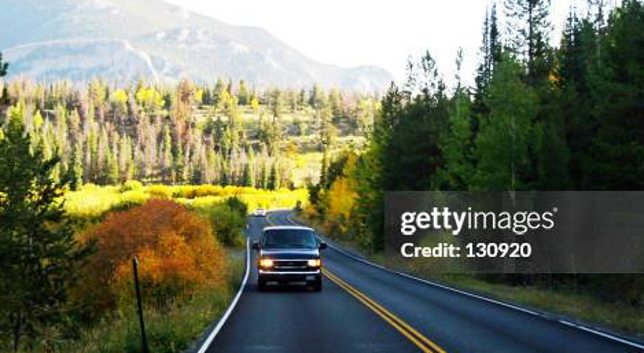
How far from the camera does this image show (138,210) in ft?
100

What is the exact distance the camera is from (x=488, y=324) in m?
18.7

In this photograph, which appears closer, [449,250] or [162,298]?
[162,298]

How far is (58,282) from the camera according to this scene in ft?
94.8

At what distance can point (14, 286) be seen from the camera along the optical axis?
25.2m

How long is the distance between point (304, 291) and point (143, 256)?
5689 millimetres

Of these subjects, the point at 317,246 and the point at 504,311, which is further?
the point at 317,246

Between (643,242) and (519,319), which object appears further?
(643,242)

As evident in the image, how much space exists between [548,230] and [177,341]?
26231 millimetres

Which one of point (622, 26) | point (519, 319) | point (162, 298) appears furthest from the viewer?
point (622, 26)

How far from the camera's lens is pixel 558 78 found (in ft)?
167

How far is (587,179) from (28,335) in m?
22.5

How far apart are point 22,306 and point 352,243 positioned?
150ft

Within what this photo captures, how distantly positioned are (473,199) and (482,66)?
33.5 meters

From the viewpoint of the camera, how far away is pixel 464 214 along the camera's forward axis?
4509 centimetres

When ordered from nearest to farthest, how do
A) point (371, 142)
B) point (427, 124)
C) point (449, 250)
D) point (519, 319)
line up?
point (519, 319), point (449, 250), point (427, 124), point (371, 142)

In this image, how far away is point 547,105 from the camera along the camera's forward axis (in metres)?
40.2

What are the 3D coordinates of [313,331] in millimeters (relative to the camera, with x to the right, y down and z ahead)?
(-178, 3324, 17092)

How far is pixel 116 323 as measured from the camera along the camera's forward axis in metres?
19.1

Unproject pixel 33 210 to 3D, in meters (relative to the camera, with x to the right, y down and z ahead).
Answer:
(-10.32, 1.23, 28.25)

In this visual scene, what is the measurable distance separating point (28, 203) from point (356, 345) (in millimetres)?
17213

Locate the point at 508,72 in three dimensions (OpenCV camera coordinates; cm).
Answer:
(940, -526, 3997)

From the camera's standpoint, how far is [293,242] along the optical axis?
2840cm
